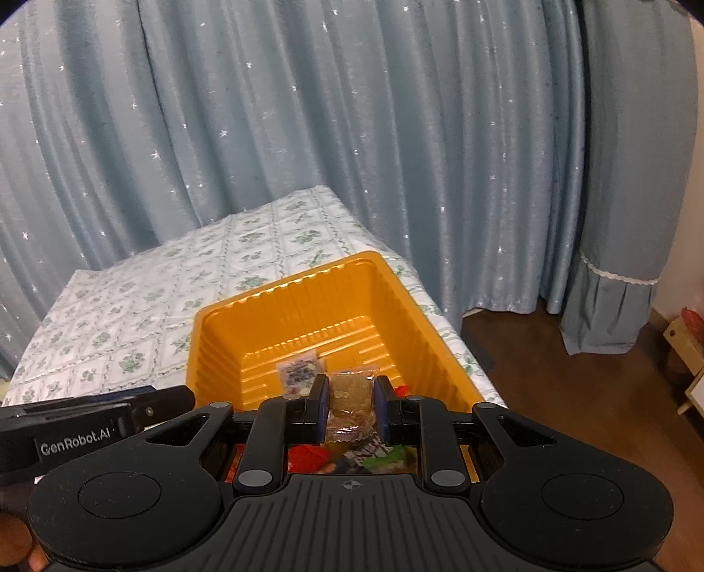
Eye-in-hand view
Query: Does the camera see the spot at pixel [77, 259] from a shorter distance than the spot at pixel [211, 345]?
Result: no
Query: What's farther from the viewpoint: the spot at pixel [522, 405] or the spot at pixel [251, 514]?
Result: spot at pixel [522, 405]
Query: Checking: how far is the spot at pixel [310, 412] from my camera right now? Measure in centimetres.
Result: 9.5
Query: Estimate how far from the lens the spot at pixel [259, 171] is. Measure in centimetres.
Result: 78.1
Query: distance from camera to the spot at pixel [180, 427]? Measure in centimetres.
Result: 7.7
